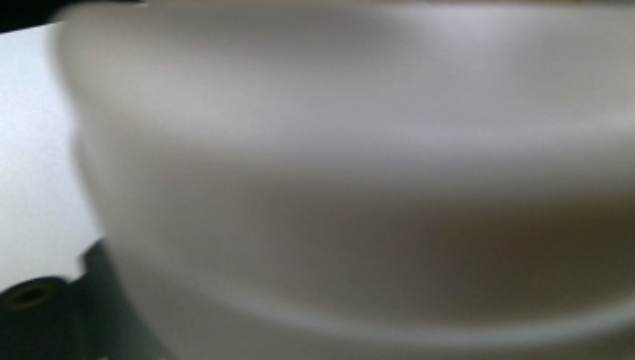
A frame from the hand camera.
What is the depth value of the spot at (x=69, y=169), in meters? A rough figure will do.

0.21 meters.

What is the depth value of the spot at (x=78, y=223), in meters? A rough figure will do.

0.18 meters.

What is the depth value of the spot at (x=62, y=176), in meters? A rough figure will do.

0.20 meters.

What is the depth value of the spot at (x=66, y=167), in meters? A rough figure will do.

0.21 meters.

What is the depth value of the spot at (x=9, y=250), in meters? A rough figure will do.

0.16 meters.

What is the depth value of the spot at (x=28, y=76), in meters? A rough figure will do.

0.29 meters.

